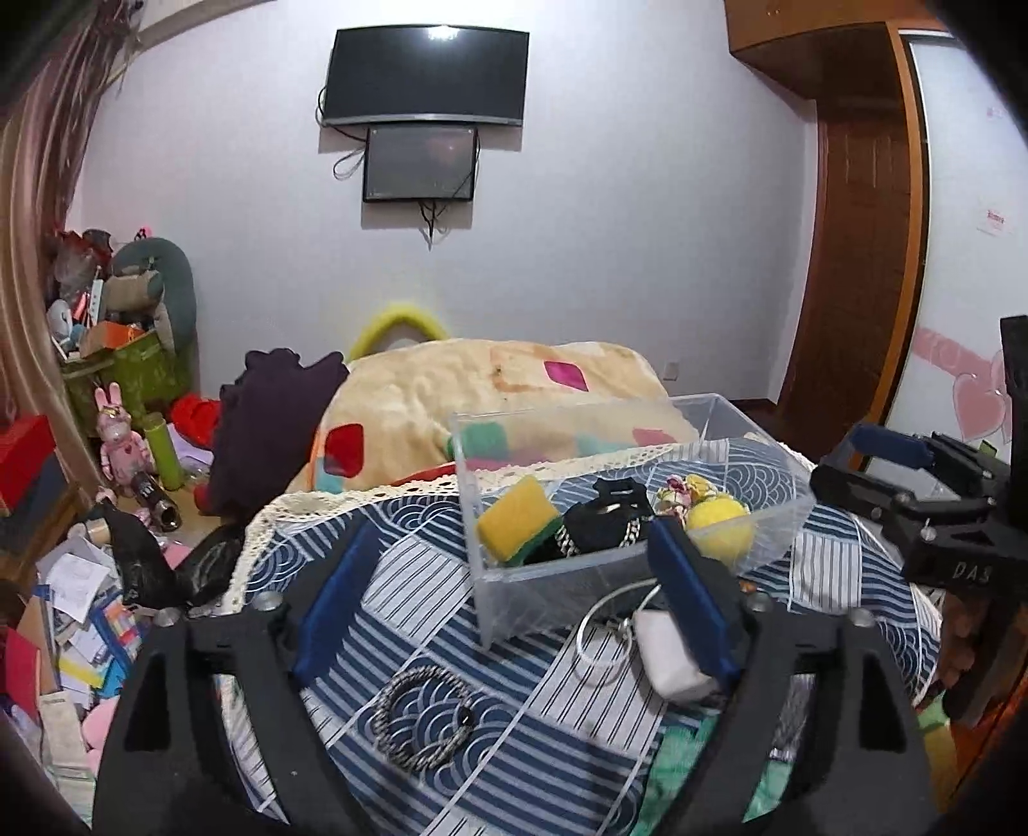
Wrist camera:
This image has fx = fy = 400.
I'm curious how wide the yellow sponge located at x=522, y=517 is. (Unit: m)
I'd estimate 0.040 m.
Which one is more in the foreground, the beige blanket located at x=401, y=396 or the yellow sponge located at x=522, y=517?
The nearer one is the yellow sponge.
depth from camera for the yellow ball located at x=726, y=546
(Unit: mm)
I'd estimate 212 mm.
